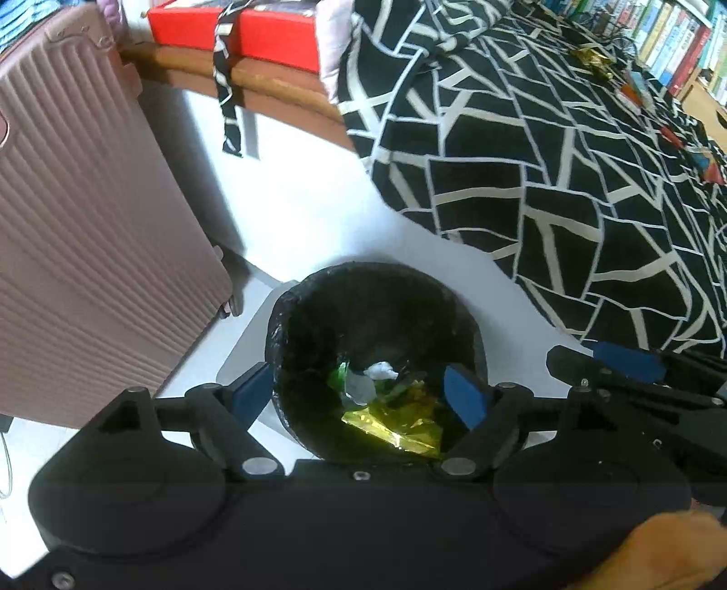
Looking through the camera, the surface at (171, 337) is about 25.0 in away.
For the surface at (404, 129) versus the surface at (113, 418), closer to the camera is the surface at (113, 418).
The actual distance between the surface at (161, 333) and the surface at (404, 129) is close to 24.0 in.
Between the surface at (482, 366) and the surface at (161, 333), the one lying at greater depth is the surface at (161, 333).
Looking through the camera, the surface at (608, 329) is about 10.3 in away.
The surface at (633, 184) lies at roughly 9.1 in from the camera.
